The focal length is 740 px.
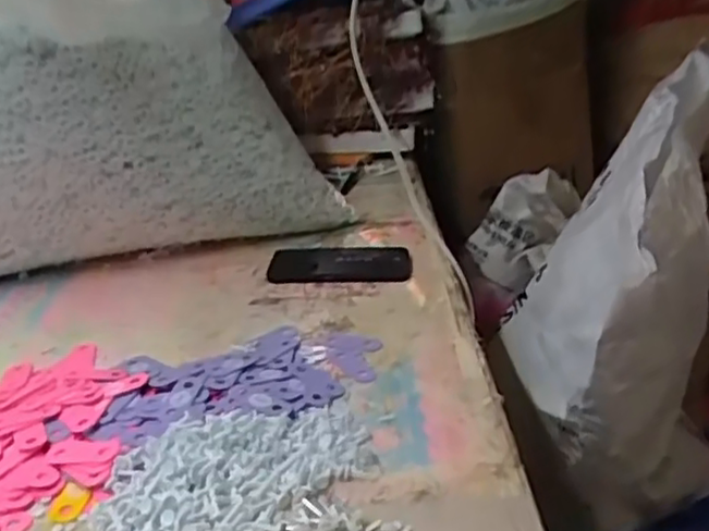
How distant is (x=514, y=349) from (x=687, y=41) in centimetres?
85.9

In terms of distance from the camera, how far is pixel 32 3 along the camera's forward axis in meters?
0.710

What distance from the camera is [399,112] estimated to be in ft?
3.840

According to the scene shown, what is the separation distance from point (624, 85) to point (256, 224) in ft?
2.650

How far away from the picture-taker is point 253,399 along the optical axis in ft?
1.996

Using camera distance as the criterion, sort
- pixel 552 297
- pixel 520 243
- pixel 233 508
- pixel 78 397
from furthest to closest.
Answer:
pixel 520 243, pixel 552 297, pixel 78 397, pixel 233 508

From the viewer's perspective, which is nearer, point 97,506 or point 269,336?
point 97,506

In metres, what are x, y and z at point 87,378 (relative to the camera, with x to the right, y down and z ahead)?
(-0.239, 0.101, 0.661)

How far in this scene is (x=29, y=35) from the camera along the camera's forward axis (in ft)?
2.317

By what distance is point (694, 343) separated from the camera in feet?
2.734

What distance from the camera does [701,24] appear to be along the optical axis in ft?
4.591

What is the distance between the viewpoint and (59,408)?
617 millimetres

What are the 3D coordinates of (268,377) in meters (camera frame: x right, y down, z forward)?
(-0.075, 0.098, 0.649)

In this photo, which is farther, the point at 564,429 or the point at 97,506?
the point at 564,429

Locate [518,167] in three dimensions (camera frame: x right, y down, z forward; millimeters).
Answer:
(280, -168, 1273)

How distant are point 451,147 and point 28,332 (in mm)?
727

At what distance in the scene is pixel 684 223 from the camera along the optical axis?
2.332ft

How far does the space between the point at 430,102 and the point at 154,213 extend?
54.6 centimetres

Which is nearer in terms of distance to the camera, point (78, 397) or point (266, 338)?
point (78, 397)

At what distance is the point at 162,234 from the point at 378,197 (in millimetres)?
322

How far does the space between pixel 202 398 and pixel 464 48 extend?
2.474 ft

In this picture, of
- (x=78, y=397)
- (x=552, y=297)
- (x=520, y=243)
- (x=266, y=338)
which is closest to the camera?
(x=78, y=397)

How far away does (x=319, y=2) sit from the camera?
1157 millimetres
